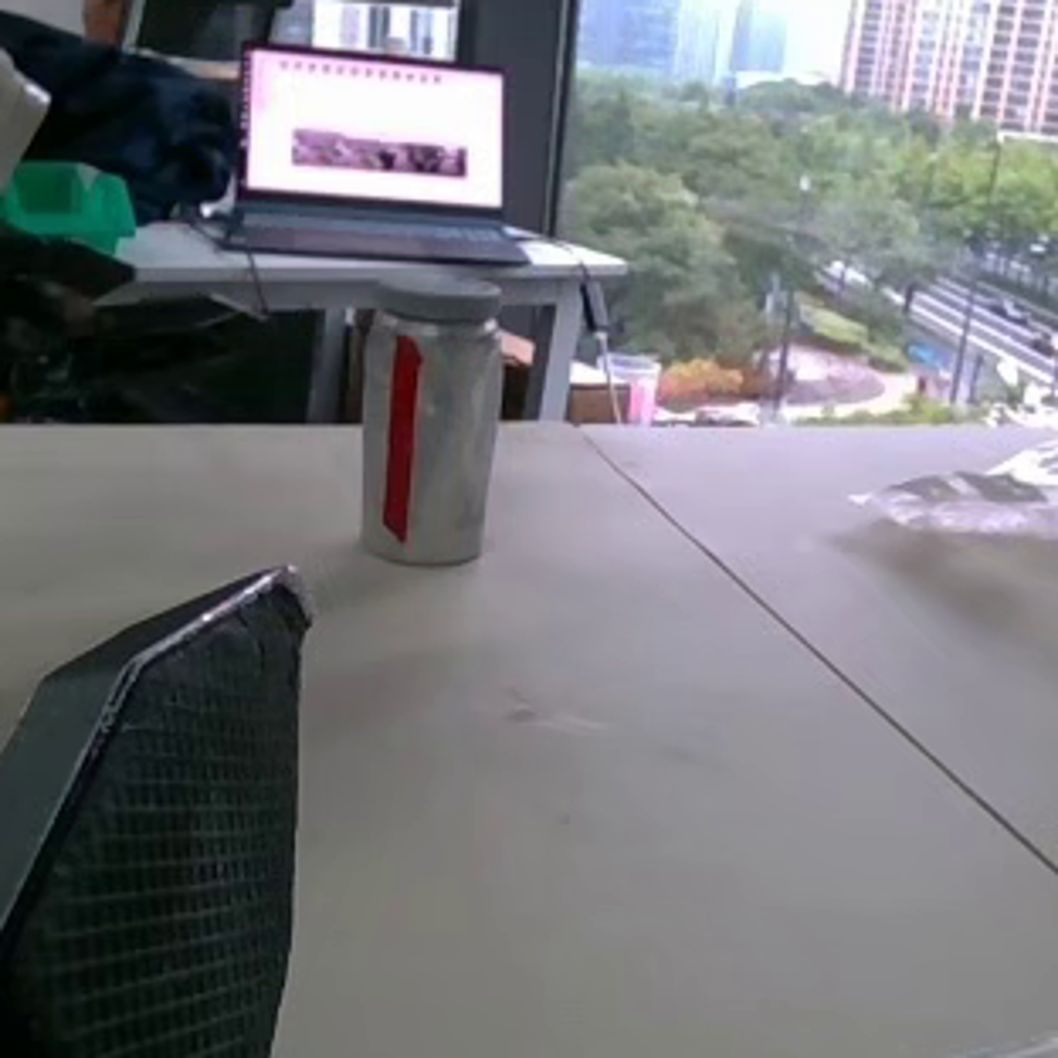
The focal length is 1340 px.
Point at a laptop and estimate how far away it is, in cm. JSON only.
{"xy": [371, 157], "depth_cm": 152.3}
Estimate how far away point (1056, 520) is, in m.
0.594
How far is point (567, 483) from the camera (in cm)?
65.9
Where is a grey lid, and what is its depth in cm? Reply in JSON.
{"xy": [439, 296], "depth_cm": 52.6}
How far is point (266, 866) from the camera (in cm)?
8.5
